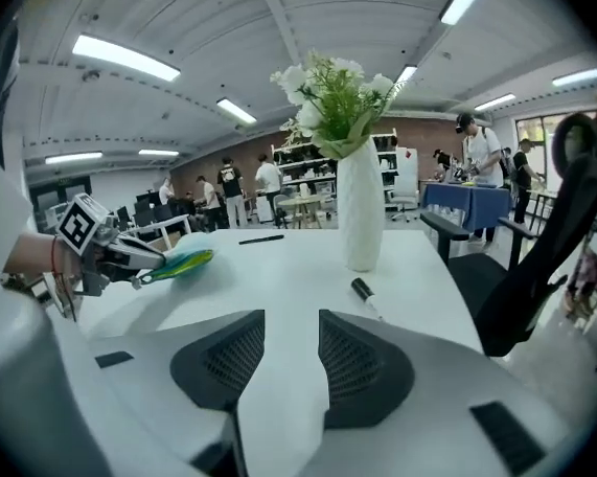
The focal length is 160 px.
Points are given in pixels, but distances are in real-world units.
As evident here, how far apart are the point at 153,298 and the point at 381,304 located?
1.268ft

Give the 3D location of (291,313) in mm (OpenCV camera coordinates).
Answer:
(-9, 96, 192)

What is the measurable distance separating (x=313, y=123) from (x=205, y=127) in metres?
4.669

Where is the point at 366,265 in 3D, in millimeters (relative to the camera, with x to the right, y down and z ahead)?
(109, 43, 244)

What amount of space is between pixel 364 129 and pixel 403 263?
0.225 m

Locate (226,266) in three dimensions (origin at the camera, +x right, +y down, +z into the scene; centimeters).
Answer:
(-16.3, 6.4, 33.7)

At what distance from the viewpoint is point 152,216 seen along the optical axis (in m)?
1.977

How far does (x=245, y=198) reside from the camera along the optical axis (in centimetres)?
461.9

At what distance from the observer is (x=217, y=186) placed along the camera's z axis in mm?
4660

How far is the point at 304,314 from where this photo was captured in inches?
7.36

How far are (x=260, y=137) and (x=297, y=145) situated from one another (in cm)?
137.9

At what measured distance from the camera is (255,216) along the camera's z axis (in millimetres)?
4651

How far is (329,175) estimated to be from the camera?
3.581 metres

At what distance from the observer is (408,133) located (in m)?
3.160

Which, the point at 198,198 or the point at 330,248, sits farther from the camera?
the point at 198,198

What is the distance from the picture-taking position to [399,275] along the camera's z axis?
0.226 meters

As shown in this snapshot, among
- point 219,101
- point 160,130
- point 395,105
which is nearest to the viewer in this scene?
point 219,101

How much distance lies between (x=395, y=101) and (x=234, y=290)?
196.21 inches

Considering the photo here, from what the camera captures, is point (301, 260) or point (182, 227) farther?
point (182, 227)

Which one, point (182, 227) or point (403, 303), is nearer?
point (403, 303)

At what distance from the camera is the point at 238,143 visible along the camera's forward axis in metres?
4.208

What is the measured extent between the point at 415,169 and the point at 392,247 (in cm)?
426.9

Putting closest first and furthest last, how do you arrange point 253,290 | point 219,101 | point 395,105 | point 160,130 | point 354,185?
point 354,185 < point 253,290 < point 219,101 < point 160,130 < point 395,105
